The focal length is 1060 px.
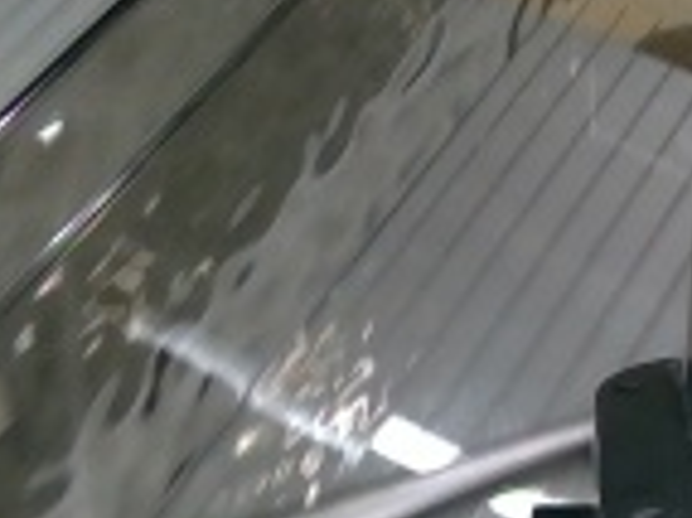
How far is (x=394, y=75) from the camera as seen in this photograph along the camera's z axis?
0.798 ft

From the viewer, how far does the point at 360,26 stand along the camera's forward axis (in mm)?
226

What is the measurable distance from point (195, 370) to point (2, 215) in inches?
2.09

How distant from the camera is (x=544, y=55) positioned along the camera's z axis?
0.28 m

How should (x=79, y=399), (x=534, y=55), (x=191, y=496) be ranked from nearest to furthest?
(x=79, y=399) → (x=191, y=496) → (x=534, y=55)

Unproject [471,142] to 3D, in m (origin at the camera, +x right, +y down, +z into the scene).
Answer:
(0.032, -0.029, 0.267)

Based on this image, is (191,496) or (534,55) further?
(534,55)

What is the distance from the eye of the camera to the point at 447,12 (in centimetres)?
25.4

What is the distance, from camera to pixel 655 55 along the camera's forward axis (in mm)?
272

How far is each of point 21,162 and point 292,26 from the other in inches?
2.08

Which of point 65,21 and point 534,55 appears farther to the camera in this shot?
point 65,21

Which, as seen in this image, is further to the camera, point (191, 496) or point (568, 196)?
point (568, 196)

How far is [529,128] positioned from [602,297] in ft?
0.17

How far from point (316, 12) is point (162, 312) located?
6.4 cm

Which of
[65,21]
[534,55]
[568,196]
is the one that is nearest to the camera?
[568,196]

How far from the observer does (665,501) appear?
0.08 meters

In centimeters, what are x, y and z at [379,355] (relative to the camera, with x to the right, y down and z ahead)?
(0.8, 2.2, 23.9)

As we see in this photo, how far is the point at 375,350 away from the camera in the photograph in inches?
9.42

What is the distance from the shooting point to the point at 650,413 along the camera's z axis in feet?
0.30

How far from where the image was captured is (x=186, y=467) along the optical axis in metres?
0.23

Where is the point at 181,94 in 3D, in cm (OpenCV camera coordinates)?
(-2.8, -3.0, 20.8)

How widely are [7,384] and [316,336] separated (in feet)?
0.25

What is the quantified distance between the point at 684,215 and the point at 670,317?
0.094ft
